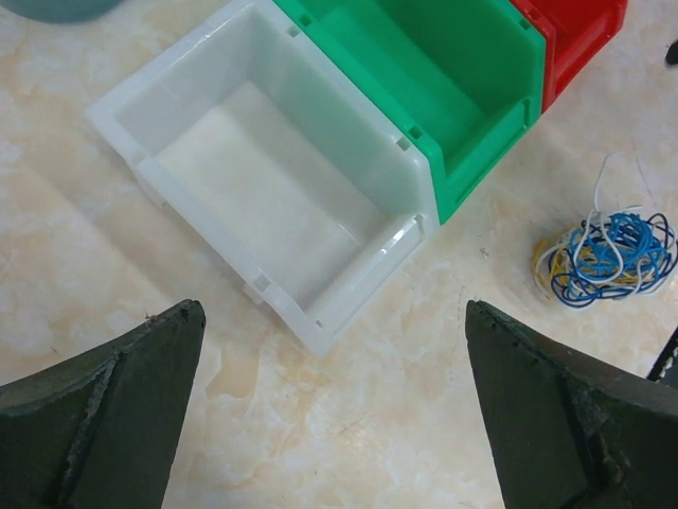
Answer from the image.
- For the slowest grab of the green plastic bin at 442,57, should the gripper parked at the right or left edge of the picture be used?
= left
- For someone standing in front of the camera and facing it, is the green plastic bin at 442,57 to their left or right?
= left
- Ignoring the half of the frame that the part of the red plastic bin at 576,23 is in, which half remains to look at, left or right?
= left
